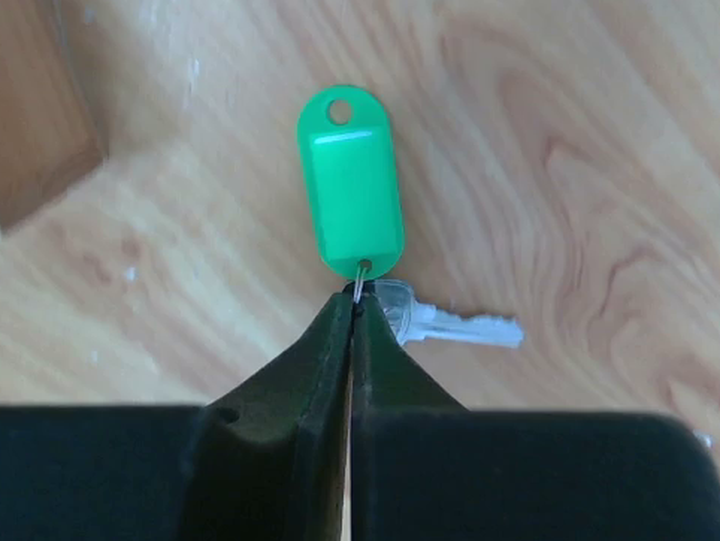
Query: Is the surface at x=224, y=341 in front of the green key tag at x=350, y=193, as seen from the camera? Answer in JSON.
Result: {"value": false}
